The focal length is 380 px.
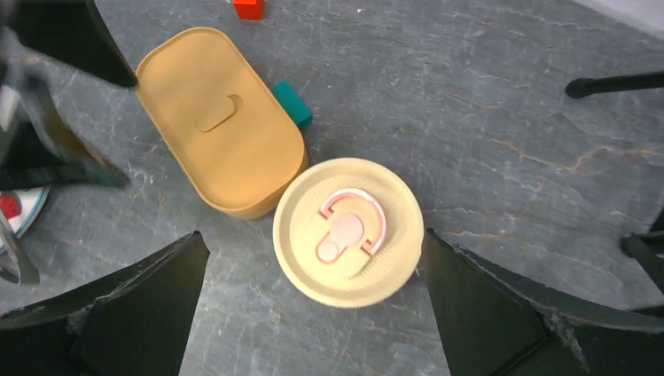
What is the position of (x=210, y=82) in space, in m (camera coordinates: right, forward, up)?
(-0.114, 0.357, 0.099)

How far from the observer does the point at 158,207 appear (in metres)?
0.374

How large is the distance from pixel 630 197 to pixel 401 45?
260 millimetres

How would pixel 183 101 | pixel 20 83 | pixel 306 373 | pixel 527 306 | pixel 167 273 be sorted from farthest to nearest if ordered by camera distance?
pixel 183 101, pixel 306 373, pixel 20 83, pixel 167 273, pixel 527 306

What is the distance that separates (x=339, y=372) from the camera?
1.075 ft

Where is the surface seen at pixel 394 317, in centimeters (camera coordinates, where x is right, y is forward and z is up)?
(5.5, 33.8, -11.5)

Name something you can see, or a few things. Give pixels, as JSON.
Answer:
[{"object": "teal cube", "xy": [292, 103]}]

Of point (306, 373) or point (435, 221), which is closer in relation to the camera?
point (306, 373)

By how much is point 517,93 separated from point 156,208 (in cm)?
37.7

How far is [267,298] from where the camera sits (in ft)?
1.137

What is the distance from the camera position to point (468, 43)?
406 mm

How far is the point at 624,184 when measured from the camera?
0.361 metres

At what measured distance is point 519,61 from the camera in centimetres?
39.8

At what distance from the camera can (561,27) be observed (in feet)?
1.334

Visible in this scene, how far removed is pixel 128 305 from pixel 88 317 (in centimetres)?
1.6

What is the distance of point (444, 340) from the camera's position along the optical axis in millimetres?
125

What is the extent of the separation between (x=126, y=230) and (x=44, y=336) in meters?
0.348

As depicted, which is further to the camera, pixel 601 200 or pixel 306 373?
pixel 601 200
